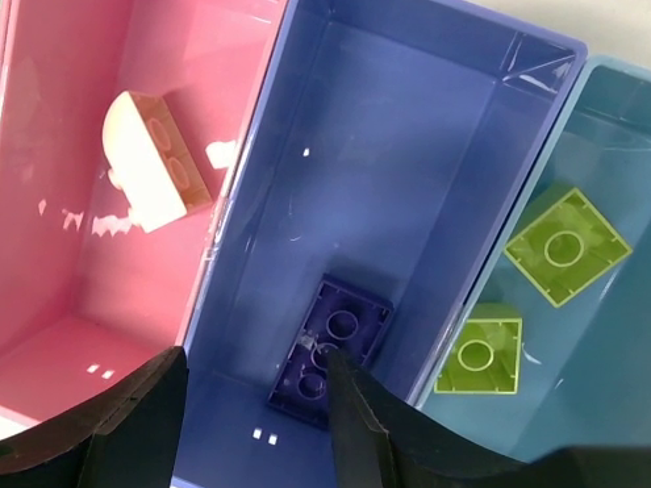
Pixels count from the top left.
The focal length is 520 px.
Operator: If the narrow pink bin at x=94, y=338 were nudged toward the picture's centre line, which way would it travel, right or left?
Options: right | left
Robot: right
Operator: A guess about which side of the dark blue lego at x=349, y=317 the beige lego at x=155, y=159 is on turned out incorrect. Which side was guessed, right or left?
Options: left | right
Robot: right
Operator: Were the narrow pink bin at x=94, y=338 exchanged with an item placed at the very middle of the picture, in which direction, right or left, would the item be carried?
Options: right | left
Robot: left
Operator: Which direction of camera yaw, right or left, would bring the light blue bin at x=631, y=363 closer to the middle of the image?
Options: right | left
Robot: right
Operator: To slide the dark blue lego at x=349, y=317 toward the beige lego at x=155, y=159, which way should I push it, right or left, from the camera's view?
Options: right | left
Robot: left
